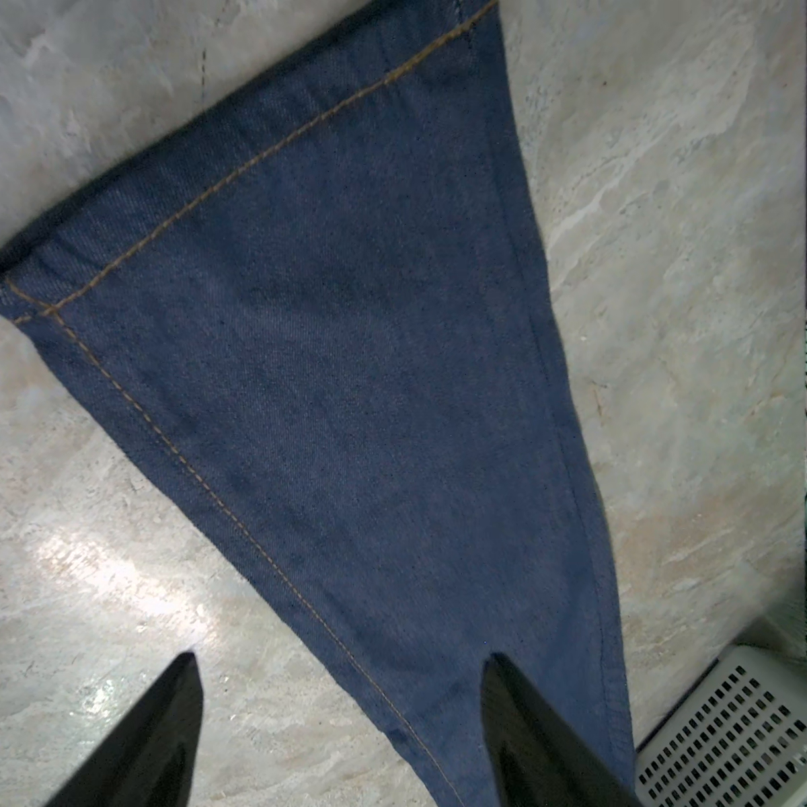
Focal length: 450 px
Q: Forward gap along the gripper's pointing direction between gripper tips and the denim located at <334, 350>, in millimetres?
A: ~92 millimetres
Q: Where is the denim located at <334, 350> left-right relative to the gripper fingers, and how far, in millimetres?
A: 3 millimetres to the left
Q: Give the up/down error between the gripper's forward axis and the denim located at <334, 350>, measured in the wrist camera view. Answer in millimetres.
A: 33 millimetres up
